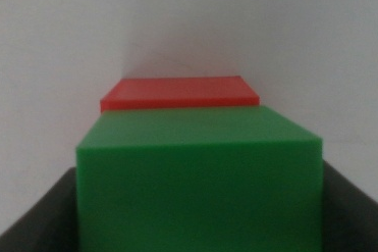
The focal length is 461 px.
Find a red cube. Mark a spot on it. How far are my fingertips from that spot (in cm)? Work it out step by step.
Where the fingertips would meet: pixel (200, 203), depth ≈ 11.9 cm
Red cube: pixel (177, 91), depth ≈ 16.2 cm
Ahead = object depth - fingertip depth = 16.2 - 11.9 = 4.3 cm
Right of the fingertips ≈ -0.7 cm
Down from the fingertips ≈ -2.8 cm
Total distance = √(ahead² + right² + down²) = √(4.3² + (-0.7)² + (-2.8)²) = 5.2 cm
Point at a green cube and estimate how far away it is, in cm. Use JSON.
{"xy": [201, 195], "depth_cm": 8.9}
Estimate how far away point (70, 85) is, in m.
0.186
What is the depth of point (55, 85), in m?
0.186
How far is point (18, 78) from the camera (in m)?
0.185
